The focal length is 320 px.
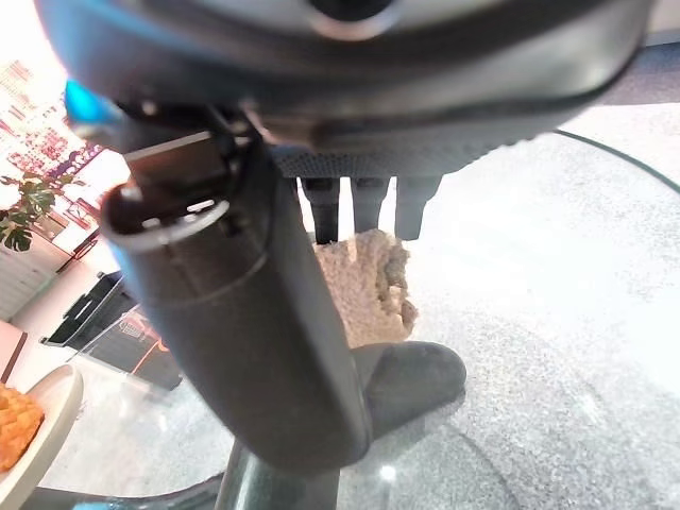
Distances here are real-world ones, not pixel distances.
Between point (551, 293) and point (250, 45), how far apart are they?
59.5 centimetres

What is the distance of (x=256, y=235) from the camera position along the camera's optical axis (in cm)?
5.8

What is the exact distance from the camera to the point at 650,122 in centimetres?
63.3

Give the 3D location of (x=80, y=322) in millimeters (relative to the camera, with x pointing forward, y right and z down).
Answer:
(865, -692, 154)

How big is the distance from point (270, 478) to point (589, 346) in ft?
1.52

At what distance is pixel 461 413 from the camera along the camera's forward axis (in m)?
0.47

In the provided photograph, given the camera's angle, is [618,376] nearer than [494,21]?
No

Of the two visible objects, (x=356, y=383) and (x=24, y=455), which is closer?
(x=356, y=383)

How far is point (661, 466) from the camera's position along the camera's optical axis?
0.33 meters

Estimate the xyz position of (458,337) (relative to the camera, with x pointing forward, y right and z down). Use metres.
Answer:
(0.552, 0.207, 0.124)

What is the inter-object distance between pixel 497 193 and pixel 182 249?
0.81 meters

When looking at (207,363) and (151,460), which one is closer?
(207,363)

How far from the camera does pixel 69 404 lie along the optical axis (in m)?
0.35

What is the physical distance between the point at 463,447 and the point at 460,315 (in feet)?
0.71

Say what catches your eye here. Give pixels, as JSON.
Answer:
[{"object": "tan cloth", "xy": [366, 282]}]

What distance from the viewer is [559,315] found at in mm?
487

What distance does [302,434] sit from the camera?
8.4 centimetres

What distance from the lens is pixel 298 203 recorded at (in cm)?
7.9
